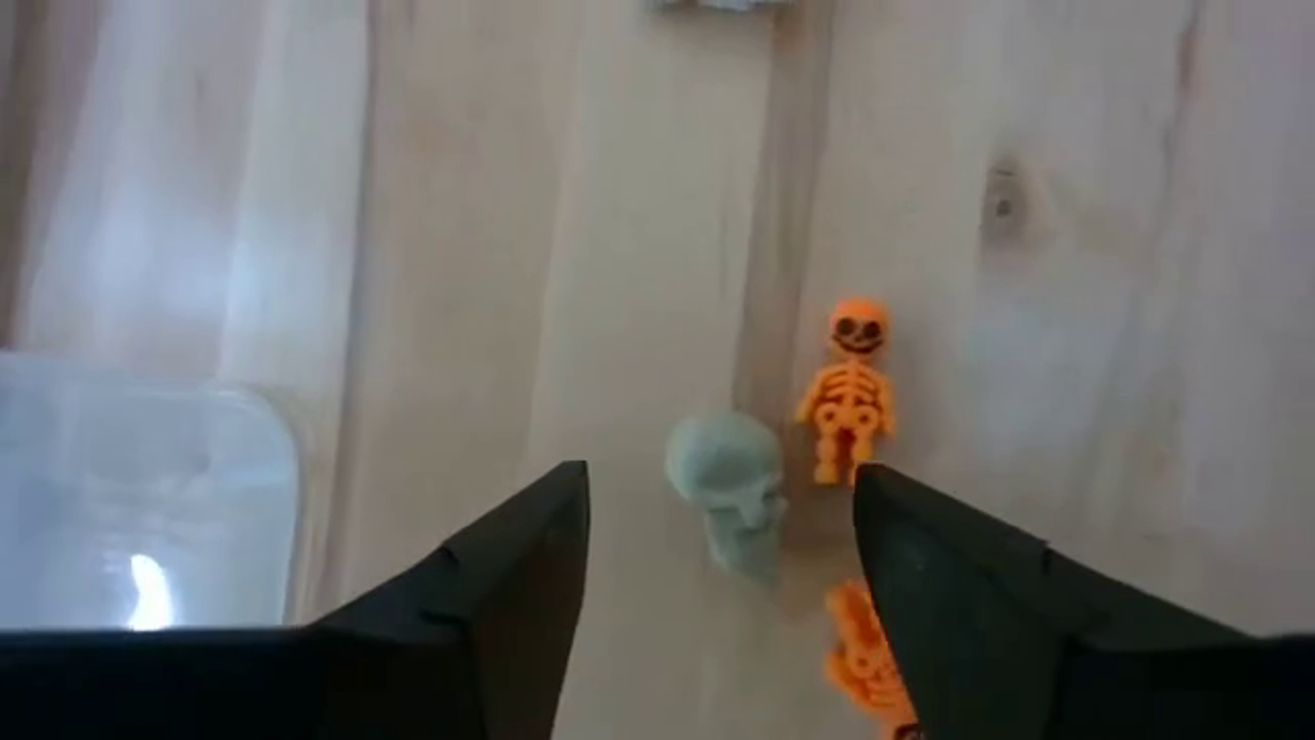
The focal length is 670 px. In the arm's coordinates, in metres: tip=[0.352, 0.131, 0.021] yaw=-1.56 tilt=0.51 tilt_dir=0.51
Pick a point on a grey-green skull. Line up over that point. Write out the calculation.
Grey-green skull: pixel (734, 494)
Spot straight below the gripper: (737, 487)
Error right in the image: about 0.000 m
Error up in the image: about -0.001 m
Image right, in the arm's axes = (cos(yaw), sin(yaw)) = (cos(-1.56), sin(-1.56)) = (0.011, -1.000)
Image up, in the arm's axes = (-sin(yaw), cos(yaw)) = (1.000, 0.011)
Move = error right * image right + error up * image up = 0.000 * (0.011, -1.000) + (-0.001) * (1.000, 0.011) = (-0.001, 0.000) m
Target = tip + move = (0.352, 0.131) + (-0.001, 0.000) = (0.351, 0.131) m
Length of the move = sqrt((-0.001)^2 + 0.000^2) = 0.001 m
Lined up before moving (within 0.02 m)? 0.001 < 0.02, so yes
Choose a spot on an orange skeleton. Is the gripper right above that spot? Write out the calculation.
Orange skeleton: pixel (847, 391)
Spot straight below the gripper: (737, 487)
Error right in the image: about 0.020 m
Error up in the image: about 0.018 m
Image right, in the arm's axes = (cos(yaw), sin(yaw)) = (cos(-1.56), sin(-1.56)) = (0.011, -1.000)
Image up, in the arm's axes = (-sin(yaw), cos(yaw)) = (1.000, 0.011)
Move = error right * image right + error up * image up = 0.020 * (0.011, -1.000) + 0.018 * (1.000, 0.011) = (0.018, -0.020) m
Target = tip + move = (0.352, 0.131) + (0.018, -0.020) = (0.370, 0.111) m
Length of the move = sqrt(0.018^2 + (-0.020)^2) = 0.027 m
Lined up (within 0.02 m)? 0.027 >= 0.02, so no
